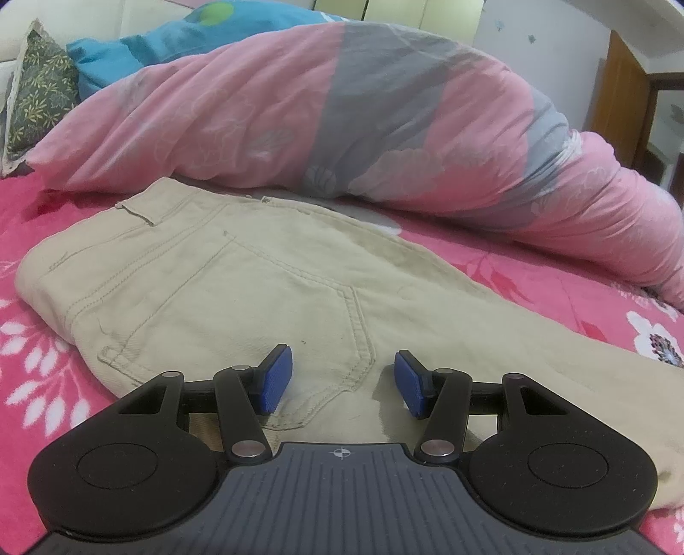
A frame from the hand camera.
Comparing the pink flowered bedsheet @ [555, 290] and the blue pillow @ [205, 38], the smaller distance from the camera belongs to the blue pillow.
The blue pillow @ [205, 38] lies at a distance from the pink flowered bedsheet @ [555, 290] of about 22.5 inches.
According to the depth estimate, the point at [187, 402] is 3.2 inches from the camera.
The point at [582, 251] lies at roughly 17.4 inches from the camera.
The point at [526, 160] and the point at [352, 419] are 15.5 inches apart.
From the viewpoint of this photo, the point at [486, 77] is 11.5 inches away.
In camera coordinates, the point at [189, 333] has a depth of 5.3 inches.
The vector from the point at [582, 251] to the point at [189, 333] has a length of 22.9 inches.
